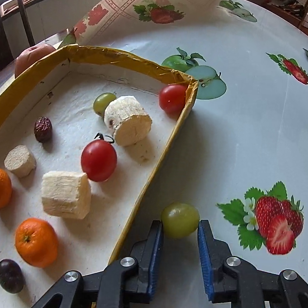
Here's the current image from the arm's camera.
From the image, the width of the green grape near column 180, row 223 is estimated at 2.4 centimetres.
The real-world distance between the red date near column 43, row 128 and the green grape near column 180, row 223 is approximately 14.4 centimetres.
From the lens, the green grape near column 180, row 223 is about 11.4 centimetres away.
